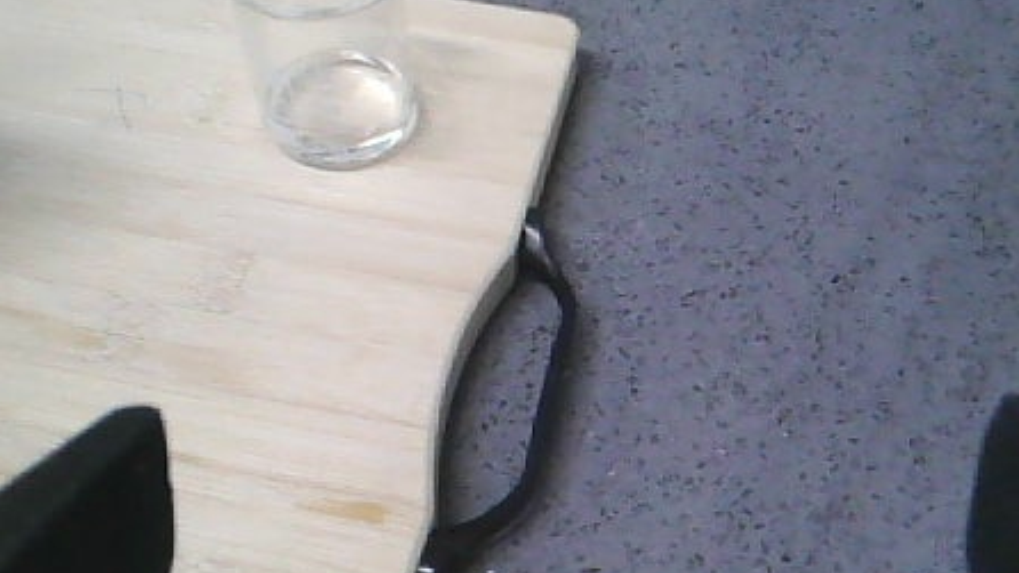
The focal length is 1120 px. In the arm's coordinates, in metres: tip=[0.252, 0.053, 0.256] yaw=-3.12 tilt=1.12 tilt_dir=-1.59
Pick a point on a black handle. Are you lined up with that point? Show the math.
Black handle: at (453, 544)
Where the gripper would land if lowered straight down: below the picture
Error right in the picture ≈ -0.022 m
Error up in the picture ≈ 0.055 m
Picture right, in the arm's axes = (cos(yaw), sin(yaw)) = (cos(-3.12), sin(-3.12)) = (-1.000, -0.022)
Picture up, in the arm's axes = (-sin(yaw), cos(yaw)) = (0.022, -1.000)
Move = error right × picture right + error up × picture up = -0.022 × (-1.000, -0.022) + 0.055 × (0.022, -1.000) = (0.023, -0.055) m
New position = tip + move = (0.252, 0.053) + (0.023, -0.055) = (0.275, -0.002) m
Distance to move = √(0.023² + (-0.055)²) = 0.060 m
Lined up (within 0.02 m)? 0.060 ≥ 0.02, so no
